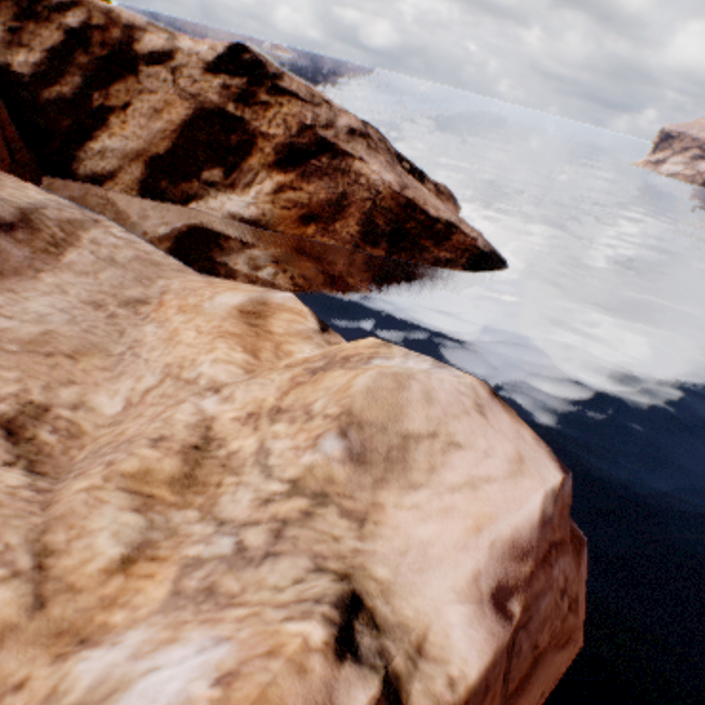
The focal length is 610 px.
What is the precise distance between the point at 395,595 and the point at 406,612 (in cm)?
18

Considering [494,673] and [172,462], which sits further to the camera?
[172,462]

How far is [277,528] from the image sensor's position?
5.64m

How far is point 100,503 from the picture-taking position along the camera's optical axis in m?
5.94

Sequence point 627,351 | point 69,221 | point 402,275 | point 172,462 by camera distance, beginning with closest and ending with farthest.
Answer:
1. point 172,462
2. point 69,221
3. point 627,351
4. point 402,275

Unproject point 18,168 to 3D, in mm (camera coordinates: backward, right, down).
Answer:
(-31374, -16571, -9147)

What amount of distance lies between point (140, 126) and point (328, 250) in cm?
1388

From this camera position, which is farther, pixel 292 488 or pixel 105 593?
pixel 292 488

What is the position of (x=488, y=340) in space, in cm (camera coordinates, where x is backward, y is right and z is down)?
(-2993, 680, -61)

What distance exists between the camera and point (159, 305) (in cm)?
976

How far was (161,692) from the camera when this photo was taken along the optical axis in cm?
392

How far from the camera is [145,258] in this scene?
1074cm

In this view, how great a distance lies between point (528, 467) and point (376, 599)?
2.40 m

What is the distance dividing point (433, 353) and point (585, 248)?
33154 mm

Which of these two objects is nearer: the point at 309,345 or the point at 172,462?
the point at 172,462

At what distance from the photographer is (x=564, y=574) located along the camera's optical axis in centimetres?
642

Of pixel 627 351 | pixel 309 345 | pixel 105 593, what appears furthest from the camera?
pixel 627 351

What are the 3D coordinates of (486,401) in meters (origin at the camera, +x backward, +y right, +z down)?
(-7.22, 1.62, 0.58)

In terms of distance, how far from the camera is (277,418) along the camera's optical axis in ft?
23.8

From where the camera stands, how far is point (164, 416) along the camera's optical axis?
7.35m

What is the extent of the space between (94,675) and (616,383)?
2823 cm

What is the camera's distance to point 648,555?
58.1 feet

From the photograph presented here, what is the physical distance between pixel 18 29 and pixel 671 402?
42.0 meters
